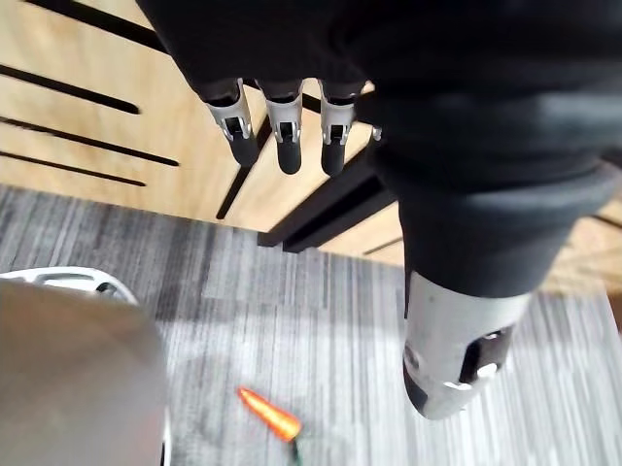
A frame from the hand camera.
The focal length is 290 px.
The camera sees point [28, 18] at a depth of 8.0 inches.
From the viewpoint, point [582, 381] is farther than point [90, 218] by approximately 18.5 inches.
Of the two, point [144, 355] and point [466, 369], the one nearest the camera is point [466, 369].
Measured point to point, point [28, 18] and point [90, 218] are 17.7 inches apart.
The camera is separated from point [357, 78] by 3.2 inches.
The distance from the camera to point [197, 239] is 25.7 inches.
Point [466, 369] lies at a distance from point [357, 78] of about 3.8 inches.
